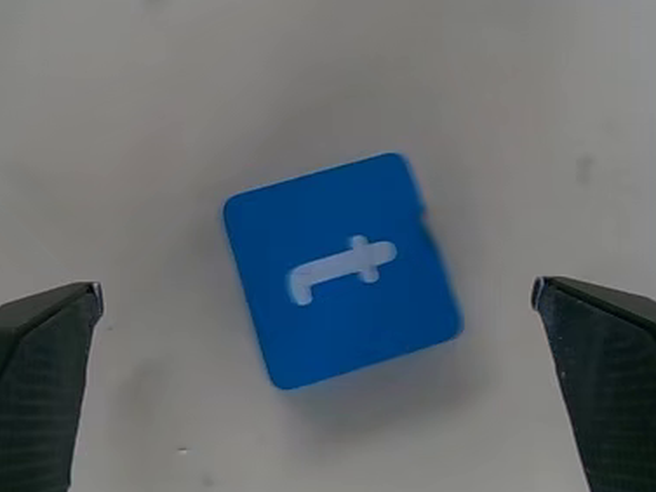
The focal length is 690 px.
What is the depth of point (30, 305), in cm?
8.7
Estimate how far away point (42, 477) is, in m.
0.079
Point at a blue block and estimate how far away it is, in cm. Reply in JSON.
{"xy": [338, 259], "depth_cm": 10.8}
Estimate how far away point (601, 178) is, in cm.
13.3
